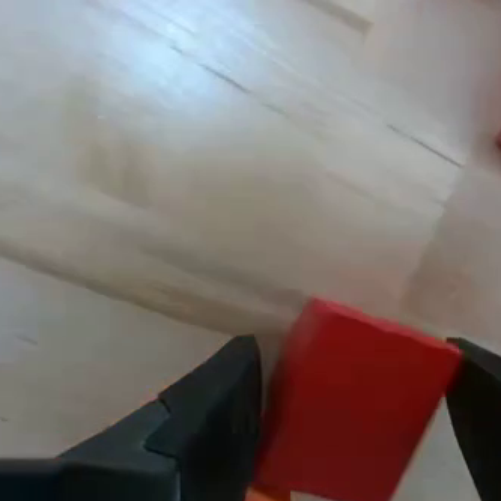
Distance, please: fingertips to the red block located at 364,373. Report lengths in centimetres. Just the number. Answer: 2.0
